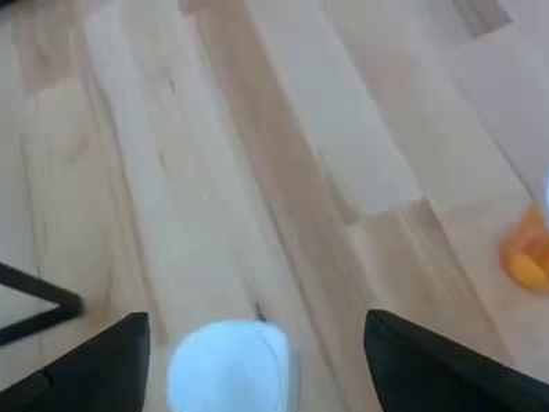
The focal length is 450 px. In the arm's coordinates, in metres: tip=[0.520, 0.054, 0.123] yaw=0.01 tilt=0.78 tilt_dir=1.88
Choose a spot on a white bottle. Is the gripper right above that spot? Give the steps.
White bottle: pixel (232, 386)
Spot straight below the gripper: (280, 357)
Offset right in the picture ≈ -0.016 m
Offset up in the picture ≈ -0.009 m
Picture right, in the arm's axes = (cos(yaw), sin(yaw)) = (cos(0.01), sin(0.01)) = (1.000, 0.010)
Picture up, in the arm's axes = (-sin(yaw), cos(yaw)) = (-0.010, 1.000)
Move = offset right × picture right + offset up × picture up = -0.016 × (1.000, 0.010) + (-0.009) × (-0.010, 1.000) = (-0.016, -0.009) m
Target = tip + move = (0.520, 0.054) + (-0.016, -0.009) = (0.504, 0.045) m
Distance to move = √((-0.016)² + (-0.009)²) = 0.018 m
Lined up (within 0.02 m)? 0.018 < 0.02, so yes
